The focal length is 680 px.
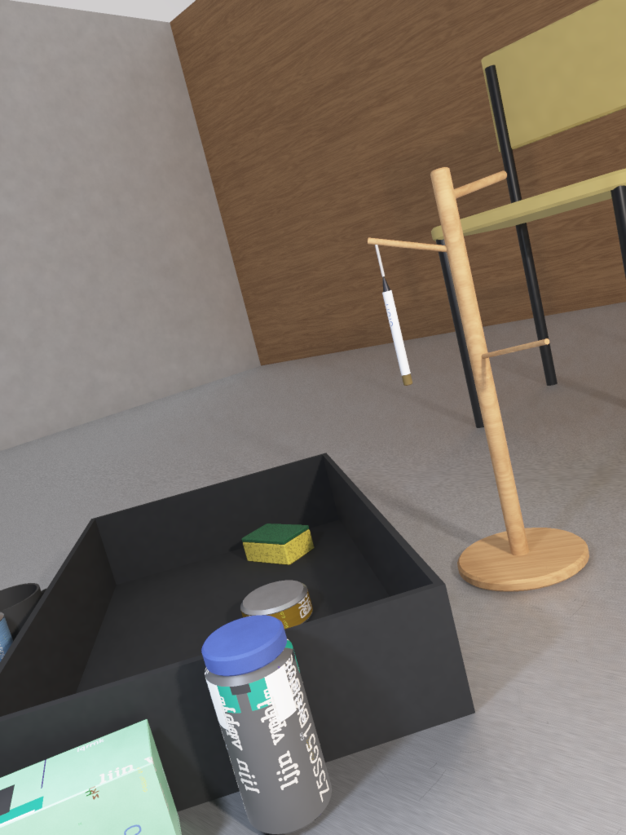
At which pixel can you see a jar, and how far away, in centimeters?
[266,724], 47.9 centimeters

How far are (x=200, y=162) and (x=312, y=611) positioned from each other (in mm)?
4649

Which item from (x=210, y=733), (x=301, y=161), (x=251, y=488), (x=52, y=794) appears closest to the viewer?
(x=52, y=794)

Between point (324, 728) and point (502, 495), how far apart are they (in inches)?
14.61

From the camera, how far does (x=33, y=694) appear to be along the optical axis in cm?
66.9

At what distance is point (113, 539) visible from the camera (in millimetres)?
1108

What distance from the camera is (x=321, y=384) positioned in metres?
3.10

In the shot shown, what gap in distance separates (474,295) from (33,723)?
60.2cm

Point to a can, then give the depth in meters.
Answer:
[279, 603], 0.805 meters

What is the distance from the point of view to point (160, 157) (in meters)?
4.67

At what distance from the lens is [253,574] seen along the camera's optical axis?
101.2 centimetres

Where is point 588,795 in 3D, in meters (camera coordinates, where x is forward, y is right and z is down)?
(0.465, 0.188, 0.259)

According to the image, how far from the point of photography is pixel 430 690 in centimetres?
57.1

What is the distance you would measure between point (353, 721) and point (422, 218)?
11.996ft

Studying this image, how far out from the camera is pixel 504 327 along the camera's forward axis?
3527 mm

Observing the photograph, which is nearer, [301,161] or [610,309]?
[610,309]

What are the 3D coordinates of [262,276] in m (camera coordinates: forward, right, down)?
(4.901, -0.362, -1.020)

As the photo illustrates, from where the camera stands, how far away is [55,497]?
79.61 inches

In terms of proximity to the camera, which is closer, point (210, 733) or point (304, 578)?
point (210, 733)
